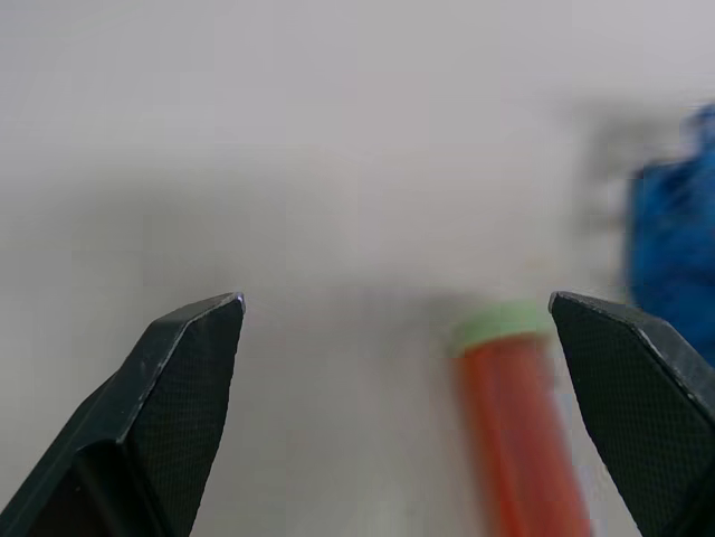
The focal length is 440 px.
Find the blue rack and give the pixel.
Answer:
[675, 269]

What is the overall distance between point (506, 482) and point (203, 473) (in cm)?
9.2

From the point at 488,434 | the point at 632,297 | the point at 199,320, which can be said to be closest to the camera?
the point at 199,320

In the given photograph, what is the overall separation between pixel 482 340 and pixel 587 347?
0.06 meters

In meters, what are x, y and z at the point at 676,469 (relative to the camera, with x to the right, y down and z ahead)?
(0.044, 0.028, 0.061)

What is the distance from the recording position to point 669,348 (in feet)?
0.22

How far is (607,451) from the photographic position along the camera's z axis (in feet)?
0.26

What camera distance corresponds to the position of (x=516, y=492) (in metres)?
0.13

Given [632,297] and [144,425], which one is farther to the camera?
[632,297]

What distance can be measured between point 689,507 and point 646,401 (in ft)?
0.05

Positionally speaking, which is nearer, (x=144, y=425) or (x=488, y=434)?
(x=144, y=425)

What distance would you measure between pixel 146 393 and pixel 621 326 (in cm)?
7.5

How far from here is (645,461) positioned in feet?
0.22

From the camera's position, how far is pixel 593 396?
0.08 m

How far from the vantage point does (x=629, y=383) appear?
71mm

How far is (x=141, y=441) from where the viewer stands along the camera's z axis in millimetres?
58

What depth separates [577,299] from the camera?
9.1cm

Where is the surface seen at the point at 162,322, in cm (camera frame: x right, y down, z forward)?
(-3.3, 0.9, 7.3)
